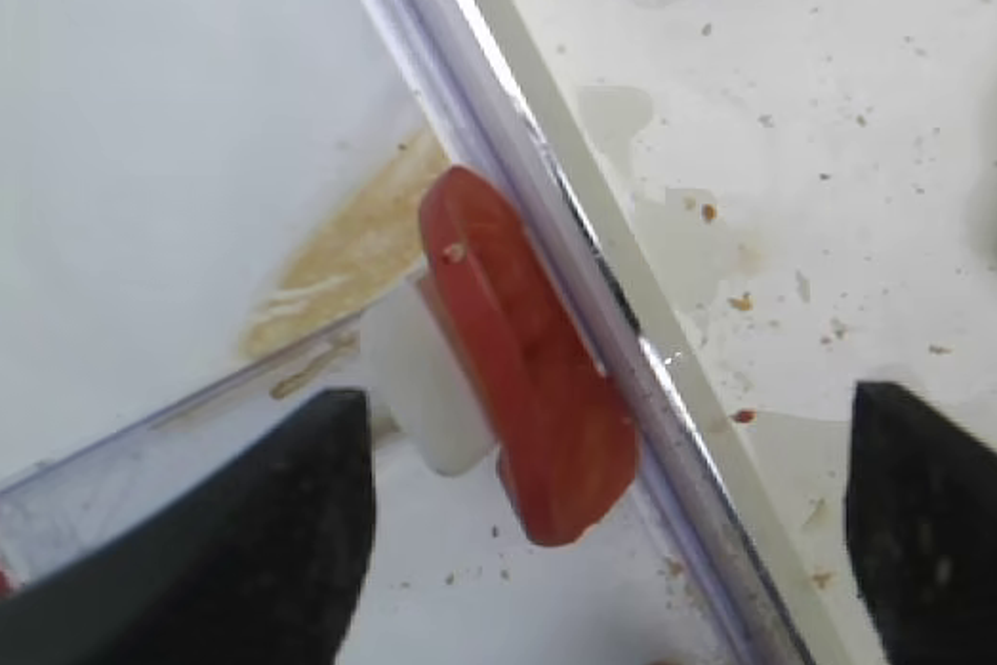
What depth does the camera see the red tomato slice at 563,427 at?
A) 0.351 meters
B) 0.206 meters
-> B
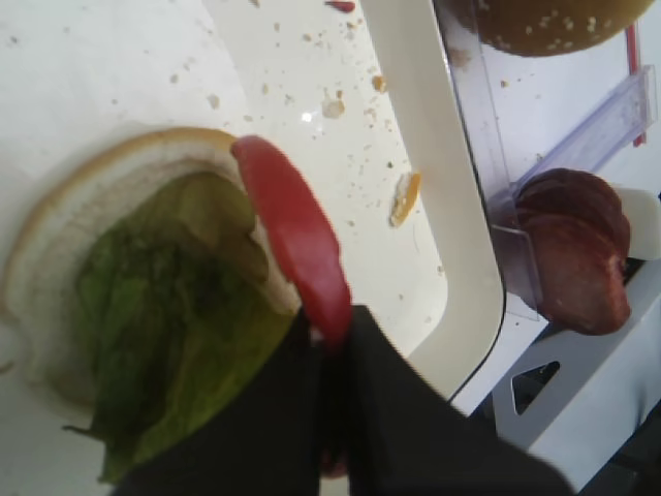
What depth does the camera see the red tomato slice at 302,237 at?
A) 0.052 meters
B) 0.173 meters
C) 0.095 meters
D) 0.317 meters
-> C
